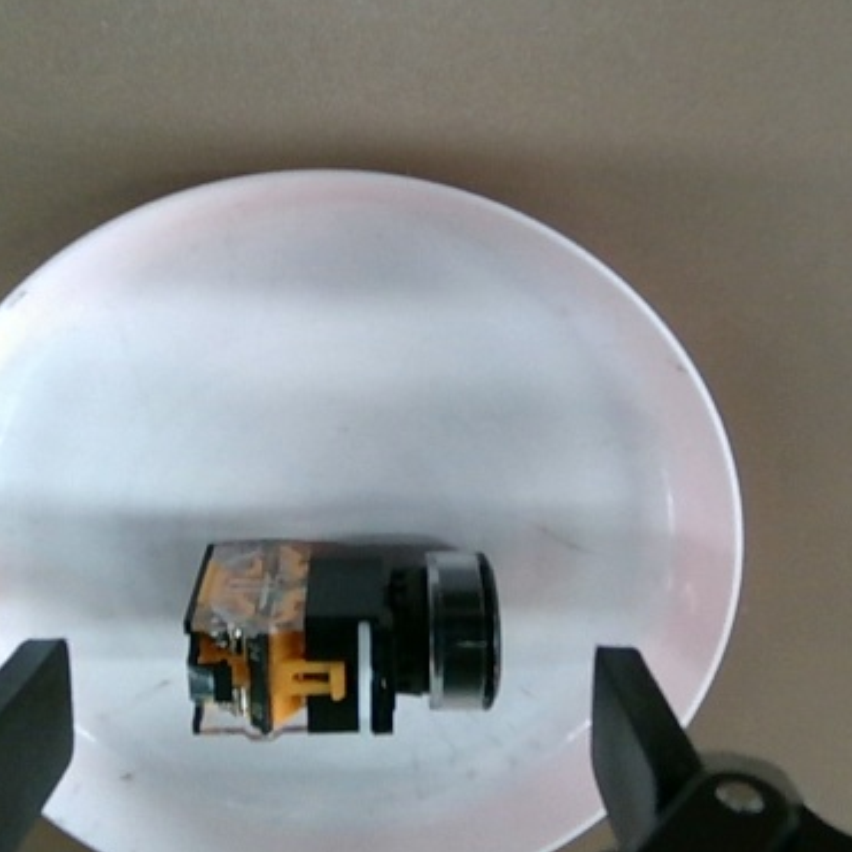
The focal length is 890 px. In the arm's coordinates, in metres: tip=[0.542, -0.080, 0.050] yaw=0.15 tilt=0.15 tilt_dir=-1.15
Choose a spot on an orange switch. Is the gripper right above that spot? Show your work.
Orange switch: at (338, 641)
Spot straight below the gripper: (341, 597)
Offset right in the picture ≈ -0.001 m
Offset up in the picture ≈ -0.007 m
Picture right, in the arm's axes = (cos(yaw), sin(yaw)) = (cos(0.15), sin(0.15)) = (0.989, 0.149)
Picture up, in the arm's axes = (-sin(yaw), cos(yaw)) = (-0.149, 0.989)
Move = offset right × picture right + offset up × picture up = -0.001 × (0.989, 0.149) + (-0.007) × (-0.149, 0.989) = (0.000, -0.007) m
New position = tip + move = (0.542, -0.080) + (0.000, -0.007) = (0.542, -0.087) m
Length of the move = √(0.000² + (-0.007)²) = 0.007 m
Lined up (within 0.02 m)? 0.007 < 0.02, so yes
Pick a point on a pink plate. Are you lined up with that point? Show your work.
Pink plate: at (324, 341)
Spot straight below the gripper: (341, 597)
Offset right in the picture ≈ -0.003 m
Offset up in the picture ≈ 0.049 m
Picture right, in the arm's axes = (cos(yaw), sin(yaw)) = (cos(0.15), sin(0.15)) = (0.989, 0.149)
Picture up, in the arm's axes = (-sin(yaw), cos(yaw)) = (-0.149, 0.989)
Move = offset right × picture right + offset up × picture up = -0.003 × (0.989, 0.149) + 0.049 × (-0.149, 0.989) = (-0.010, 0.048) m
New position = tip + move = (0.542, -0.080) + (-0.010, 0.048) = (0.532, -0.032) m
Length of the move = √((-0.010)² + 0.048²) = 0.049 m
Lined up (within 0.02 m)? 0.049 ≥ 0.02, so no
